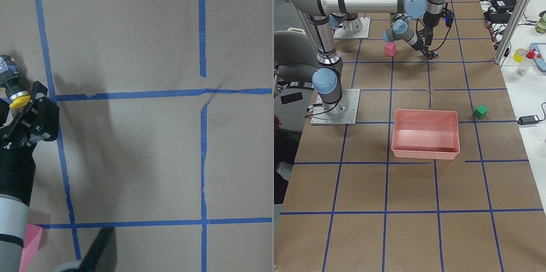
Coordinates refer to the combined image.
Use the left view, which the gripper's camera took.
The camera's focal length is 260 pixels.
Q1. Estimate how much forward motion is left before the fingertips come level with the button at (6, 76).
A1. approximately 9.2 in

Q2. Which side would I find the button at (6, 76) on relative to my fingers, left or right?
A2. left

